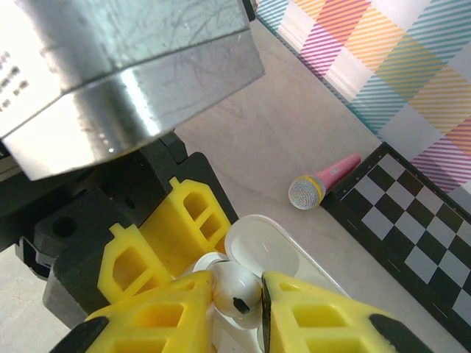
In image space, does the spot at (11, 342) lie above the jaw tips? No.
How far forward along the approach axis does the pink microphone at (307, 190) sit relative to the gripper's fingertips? Something like 0.307 m.
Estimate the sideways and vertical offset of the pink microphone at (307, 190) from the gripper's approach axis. It's 0.109 m to the right and 0.134 m down in the gripper's frame.
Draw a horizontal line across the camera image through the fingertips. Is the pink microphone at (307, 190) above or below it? In the camera image, the pink microphone at (307, 190) is above the fingertips.
